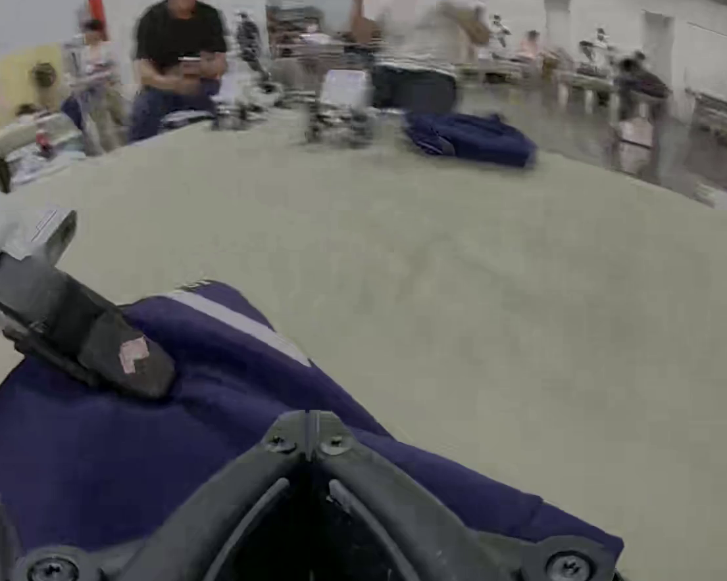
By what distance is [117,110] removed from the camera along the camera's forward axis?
317.4 centimetres

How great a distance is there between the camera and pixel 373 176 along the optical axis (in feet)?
2.209

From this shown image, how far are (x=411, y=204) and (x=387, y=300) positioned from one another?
0.783 ft

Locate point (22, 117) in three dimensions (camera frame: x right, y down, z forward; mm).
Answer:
(-4225, -2104, 2955)

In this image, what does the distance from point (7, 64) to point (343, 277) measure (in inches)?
218.81

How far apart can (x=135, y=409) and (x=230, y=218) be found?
1.269 feet

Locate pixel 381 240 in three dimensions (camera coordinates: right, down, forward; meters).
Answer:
(0.024, -0.065, 0.485)

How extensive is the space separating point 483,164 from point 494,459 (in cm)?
65.8

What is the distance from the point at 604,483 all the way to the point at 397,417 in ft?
0.566

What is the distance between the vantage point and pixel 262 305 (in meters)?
0.379

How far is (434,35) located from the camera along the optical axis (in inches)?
45.71

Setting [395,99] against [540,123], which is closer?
[395,99]

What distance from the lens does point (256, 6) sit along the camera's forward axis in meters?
4.388

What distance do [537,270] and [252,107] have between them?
43.28 inches

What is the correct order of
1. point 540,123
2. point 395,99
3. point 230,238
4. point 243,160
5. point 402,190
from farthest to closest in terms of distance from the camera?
point 540,123
point 395,99
point 243,160
point 402,190
point 230,238

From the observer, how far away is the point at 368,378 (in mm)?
307

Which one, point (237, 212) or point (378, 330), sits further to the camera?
point (237, 212)

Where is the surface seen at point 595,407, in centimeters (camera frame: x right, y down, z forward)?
(20.1, 10.3, 27.7)

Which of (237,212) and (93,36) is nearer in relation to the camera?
(237,212)

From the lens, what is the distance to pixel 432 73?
48.40 inches

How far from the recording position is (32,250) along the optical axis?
15.9 cm

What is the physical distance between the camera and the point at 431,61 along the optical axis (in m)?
1.221

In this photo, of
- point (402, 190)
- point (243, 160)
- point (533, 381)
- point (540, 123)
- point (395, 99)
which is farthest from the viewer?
point (540, 123)
